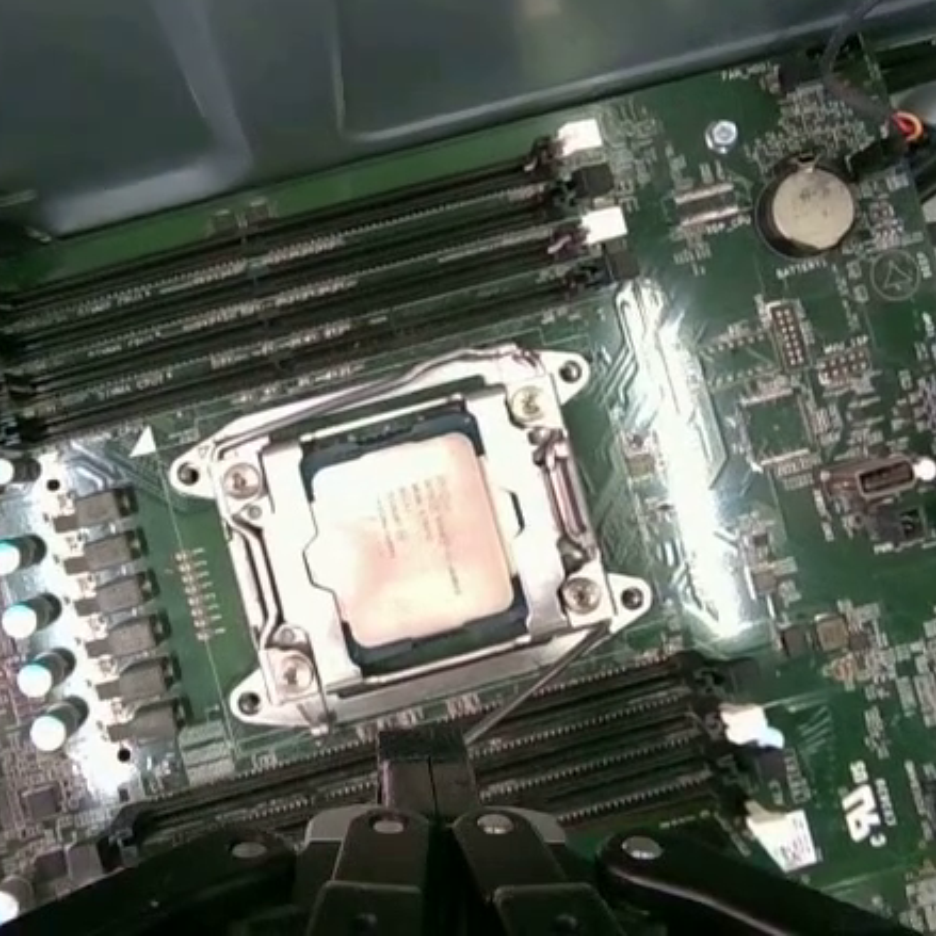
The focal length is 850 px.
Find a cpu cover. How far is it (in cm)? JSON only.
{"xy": [549, 491], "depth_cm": 19.7}
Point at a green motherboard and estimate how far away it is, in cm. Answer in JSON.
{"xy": [804, 468], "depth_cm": 20.4}
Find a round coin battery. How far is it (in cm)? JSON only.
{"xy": [804, 207], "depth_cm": 20.0}
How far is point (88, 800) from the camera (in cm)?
19.9
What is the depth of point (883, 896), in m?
0.20
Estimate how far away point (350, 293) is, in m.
0.20
